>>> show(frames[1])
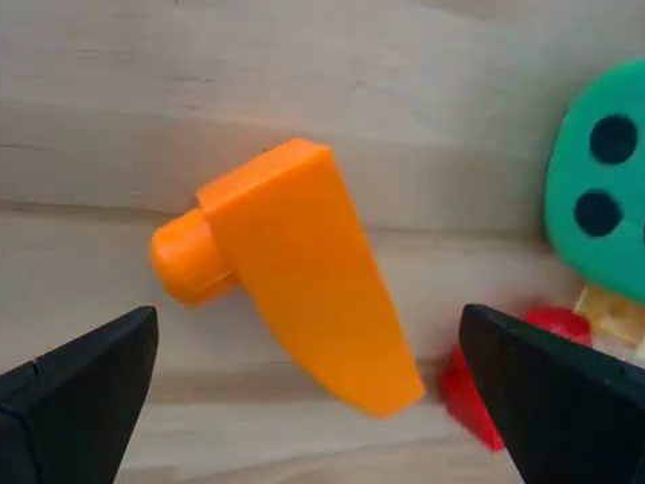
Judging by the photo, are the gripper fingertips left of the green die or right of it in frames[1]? Left.
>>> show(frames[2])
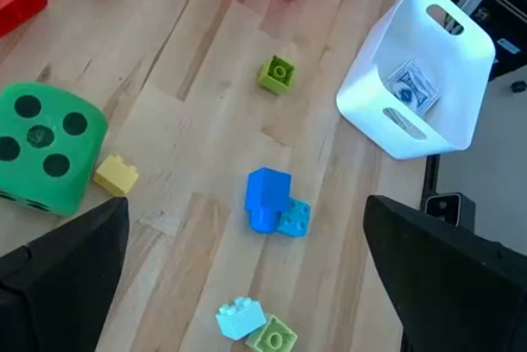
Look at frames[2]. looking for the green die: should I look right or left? Left.
